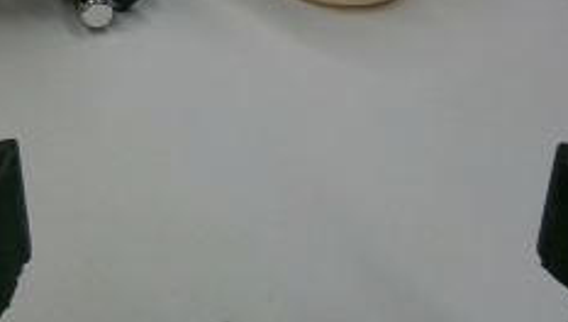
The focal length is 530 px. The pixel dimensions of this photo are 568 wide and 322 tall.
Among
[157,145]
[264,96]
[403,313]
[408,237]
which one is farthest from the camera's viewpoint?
[264,96]

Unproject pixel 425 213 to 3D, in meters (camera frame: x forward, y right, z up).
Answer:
(0.227, 0.058, -0.021)

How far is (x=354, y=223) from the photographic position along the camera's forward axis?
220mm

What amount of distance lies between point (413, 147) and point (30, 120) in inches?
7.22

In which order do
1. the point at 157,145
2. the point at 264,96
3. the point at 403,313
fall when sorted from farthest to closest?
the point at 264,96 > the point at 157,145 > the point at 403,313

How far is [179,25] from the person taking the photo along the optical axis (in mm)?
322

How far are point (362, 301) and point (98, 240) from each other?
0.100 meters

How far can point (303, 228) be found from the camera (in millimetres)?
215

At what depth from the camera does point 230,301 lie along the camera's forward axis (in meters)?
0.188

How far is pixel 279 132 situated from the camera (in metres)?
0.256

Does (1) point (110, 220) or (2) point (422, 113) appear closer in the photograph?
(1) point (110, 220)

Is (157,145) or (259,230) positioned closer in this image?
(259,230)

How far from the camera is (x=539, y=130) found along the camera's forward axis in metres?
0.276

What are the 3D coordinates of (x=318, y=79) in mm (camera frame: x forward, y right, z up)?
(292, 18, 45)

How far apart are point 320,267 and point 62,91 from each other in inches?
6.30

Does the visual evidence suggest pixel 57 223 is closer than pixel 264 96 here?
Yes

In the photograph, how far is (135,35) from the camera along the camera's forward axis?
0.308 m

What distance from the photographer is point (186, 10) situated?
1.098 ft

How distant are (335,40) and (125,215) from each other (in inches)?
6.97

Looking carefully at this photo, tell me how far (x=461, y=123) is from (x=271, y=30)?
0.126m

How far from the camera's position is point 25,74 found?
0.887 feet

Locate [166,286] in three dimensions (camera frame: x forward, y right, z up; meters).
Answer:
(0.189, -0.042, -0.045)

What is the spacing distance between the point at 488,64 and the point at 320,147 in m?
0.133
